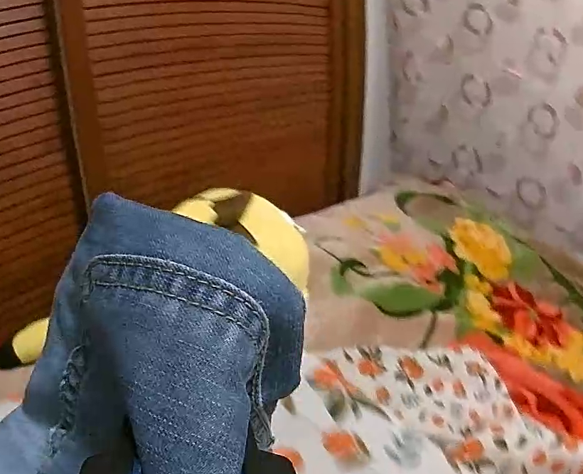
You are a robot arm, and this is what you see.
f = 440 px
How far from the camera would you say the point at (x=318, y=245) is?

94.0cm

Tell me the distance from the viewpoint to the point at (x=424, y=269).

94.4cm

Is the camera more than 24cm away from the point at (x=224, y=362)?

nope

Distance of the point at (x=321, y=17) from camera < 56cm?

nope

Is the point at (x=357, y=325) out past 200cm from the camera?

nope

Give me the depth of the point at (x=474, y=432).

56.4cm

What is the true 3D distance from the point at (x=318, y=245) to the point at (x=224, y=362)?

84.1cm

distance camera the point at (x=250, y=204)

70.1cm

